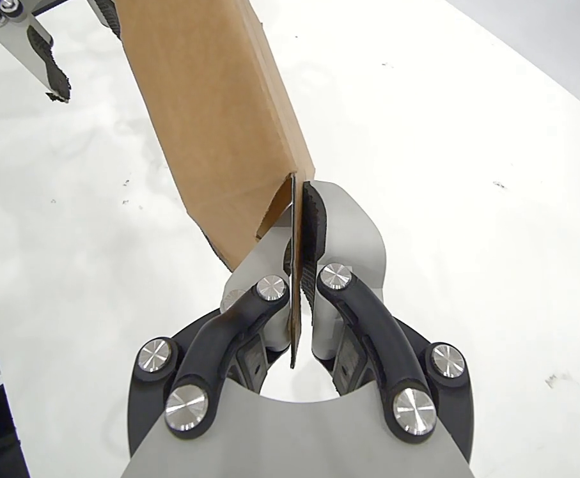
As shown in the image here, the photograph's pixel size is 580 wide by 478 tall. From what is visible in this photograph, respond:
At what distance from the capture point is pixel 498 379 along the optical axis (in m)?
0.221

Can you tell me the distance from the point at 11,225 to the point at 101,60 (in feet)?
0.716

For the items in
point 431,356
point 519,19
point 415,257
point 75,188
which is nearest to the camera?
point 431,356

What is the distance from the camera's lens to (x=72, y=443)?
0.248m

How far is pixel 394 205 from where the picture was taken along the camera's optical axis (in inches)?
10.54

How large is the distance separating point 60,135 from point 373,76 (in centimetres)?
34.9

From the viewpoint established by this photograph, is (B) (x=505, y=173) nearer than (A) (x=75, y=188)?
Yes

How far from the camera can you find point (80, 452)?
24.5cm

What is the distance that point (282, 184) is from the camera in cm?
11.7

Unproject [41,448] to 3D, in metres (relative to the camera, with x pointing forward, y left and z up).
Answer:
(0.249, 0.188, -0.159)

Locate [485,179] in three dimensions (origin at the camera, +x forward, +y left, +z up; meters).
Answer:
(0.263, -0.178, 0.053)

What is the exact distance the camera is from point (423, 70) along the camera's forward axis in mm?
305

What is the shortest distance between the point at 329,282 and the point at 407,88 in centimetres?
29.8

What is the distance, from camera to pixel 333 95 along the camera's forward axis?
31.0cm

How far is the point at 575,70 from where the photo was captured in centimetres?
95.6

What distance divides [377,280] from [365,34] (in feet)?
1.147

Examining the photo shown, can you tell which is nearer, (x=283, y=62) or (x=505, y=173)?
(x=505, y=173)

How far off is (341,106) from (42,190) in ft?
1.034

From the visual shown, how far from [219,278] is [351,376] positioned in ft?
0.668

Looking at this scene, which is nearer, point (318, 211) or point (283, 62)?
point (318, 211)

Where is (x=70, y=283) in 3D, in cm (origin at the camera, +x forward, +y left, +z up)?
(28.5, 19.3, -3.8)

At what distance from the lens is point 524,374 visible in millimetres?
218

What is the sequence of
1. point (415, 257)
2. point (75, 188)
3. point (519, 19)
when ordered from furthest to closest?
point (519, 19), point (75, 188), point (415, 257)
